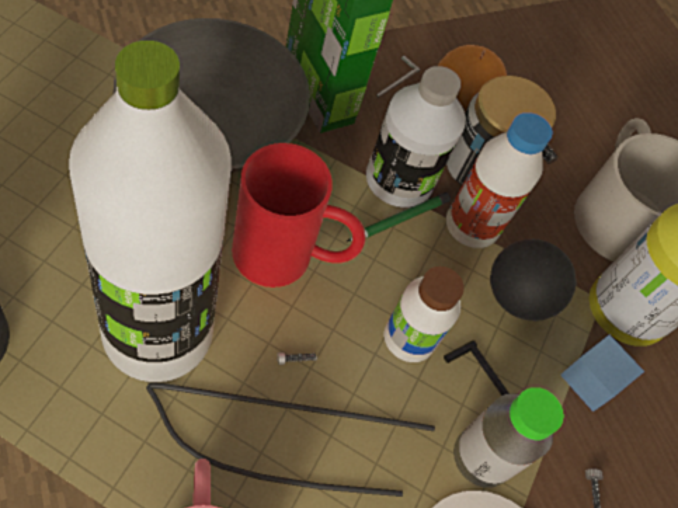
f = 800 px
The vector from the mug at 278,237 to the bottle at 677,267 has a length of 0.29 m.
Measured from the camera, the point at 9,497 sits behind the bottle at 677,267 by 0.53 m.
Between the mug at 278,237 and the point at 143,267, the one that lies farther from the camera is the mug at 278,237.
From the camera's viewpoint, the farther of the point at 360,247 and the point at 87,247 is the point at 360,247.
Comparing the point at 156,403 and the point at 235,73, the smaller distance from the camera belongs to the point at 156,403.
The z-distance from the camera to the point at 226,265 is 0.67 m.
The 3D distance between the point at 235,73 and the point at 360,247 comes to 0.24 m.
